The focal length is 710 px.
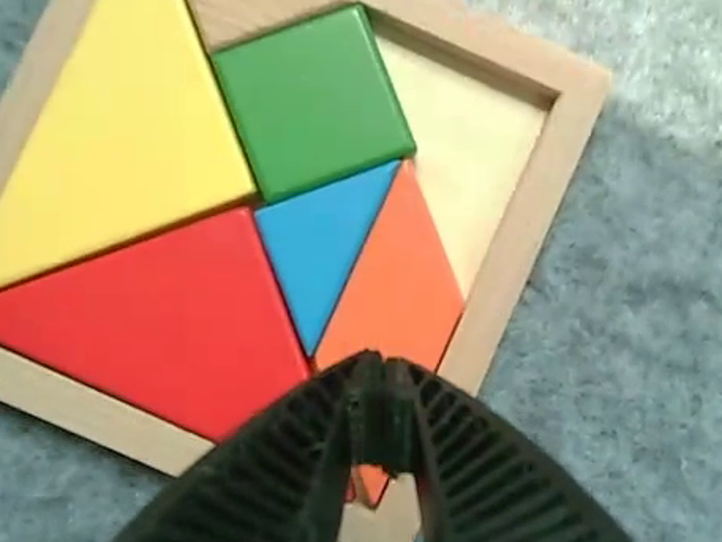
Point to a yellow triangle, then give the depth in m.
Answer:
(116, 127), 0.159 m

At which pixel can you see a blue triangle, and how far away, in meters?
(321, 245), 0.157 meters

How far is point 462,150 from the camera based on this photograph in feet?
0.533

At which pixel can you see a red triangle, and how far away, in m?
[147, 323], 0.159 m

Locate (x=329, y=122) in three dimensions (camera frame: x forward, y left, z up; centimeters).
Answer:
(15.6, 0.7, 3.3)

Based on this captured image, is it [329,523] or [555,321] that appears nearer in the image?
[329,523]

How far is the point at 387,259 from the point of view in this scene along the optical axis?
15.6 centimetres

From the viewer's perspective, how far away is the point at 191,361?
0.520ft

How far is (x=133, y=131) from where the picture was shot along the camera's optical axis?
159 millimetres

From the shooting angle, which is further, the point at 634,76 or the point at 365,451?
the point at 634,76

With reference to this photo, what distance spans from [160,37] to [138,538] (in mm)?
111

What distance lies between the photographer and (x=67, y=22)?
0.161m

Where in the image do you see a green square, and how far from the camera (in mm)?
(312,95), 156 mm

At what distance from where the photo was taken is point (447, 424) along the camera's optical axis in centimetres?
10.7

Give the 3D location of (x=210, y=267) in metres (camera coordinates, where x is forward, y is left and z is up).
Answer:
(0.158, 0.032, 0.001)

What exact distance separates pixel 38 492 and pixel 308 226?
3.33 inches

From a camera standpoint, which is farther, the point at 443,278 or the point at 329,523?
the point at 443,278

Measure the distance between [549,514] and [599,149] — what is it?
0.101 m

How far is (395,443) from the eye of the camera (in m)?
0.116

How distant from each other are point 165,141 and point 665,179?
0.374 ft

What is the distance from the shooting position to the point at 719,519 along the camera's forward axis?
16.0 centimetres
